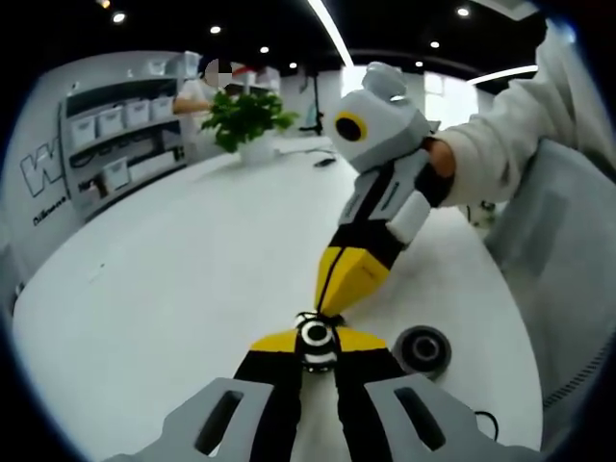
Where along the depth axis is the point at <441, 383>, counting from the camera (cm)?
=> 9.1 cm.
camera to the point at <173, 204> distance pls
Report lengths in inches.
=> Depth: 16.6 in.
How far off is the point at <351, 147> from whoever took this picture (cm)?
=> The point at <351, 147> sits about 15.8 cm away.
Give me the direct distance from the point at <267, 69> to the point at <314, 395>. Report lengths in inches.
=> The distance is about 195.9 in.
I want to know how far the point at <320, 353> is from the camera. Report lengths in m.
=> That's 0.112 m.
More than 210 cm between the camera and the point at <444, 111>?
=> yes
